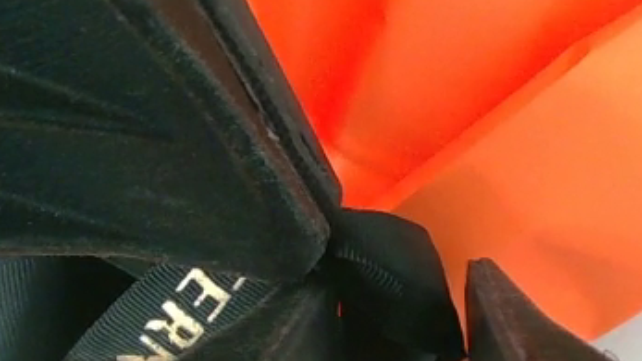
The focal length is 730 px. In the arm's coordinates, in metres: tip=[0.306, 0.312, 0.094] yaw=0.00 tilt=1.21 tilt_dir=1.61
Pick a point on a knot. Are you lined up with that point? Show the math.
Knot: pixel (378, 332)
Where the gripper would land if lowered vertically: (400, 273)
Offset right in the image ≈ -0.002 m
Offset up in the image ≈ -0.014 m
Image right, in the arm's axes = (cos(yaw), sin(yaw)) = (cos(0.00), sin(0.00)) = (1.000, 0.000)
Image up, in the arm's axes = (-sin(yaw), cos(yaw)) = (0.000, 1.000)
Move = offset right × image right + offset up × image up = -0.002 × (1.000, 0.000) + (-0.014) × (0.000, 1.000) = (-0.002, -0.014) m
Goal = tip + move = (0.306, 0.312) + (-0.002, -0.014) = (0.304, 0.298) m
Length of the move = √((-0.002)² + (-0.014)²) = 0.014 m
Lined up (within 0.02 m)? 0.014 < 0.02, so yes
